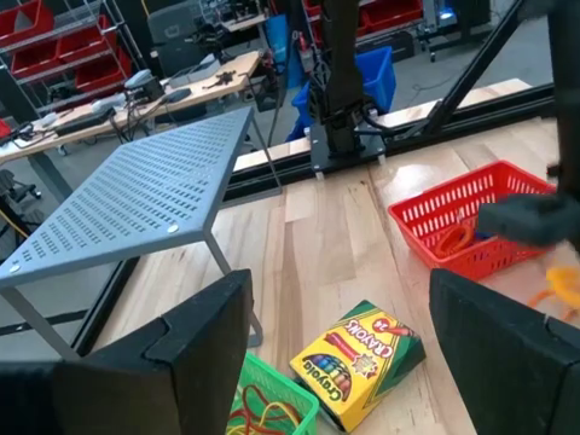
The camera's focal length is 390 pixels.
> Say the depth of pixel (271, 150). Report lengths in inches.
About 32.0 in from the camera.
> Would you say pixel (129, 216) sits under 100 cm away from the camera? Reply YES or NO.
YES.
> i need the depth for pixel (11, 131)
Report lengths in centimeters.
230.2 cm or so.
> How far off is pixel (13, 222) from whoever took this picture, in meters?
Approximately 2.524 m.
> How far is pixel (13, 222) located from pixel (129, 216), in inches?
Estimated: 104.0 in.
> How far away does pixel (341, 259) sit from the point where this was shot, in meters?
Roughly 0.485 m from the viewpoint.
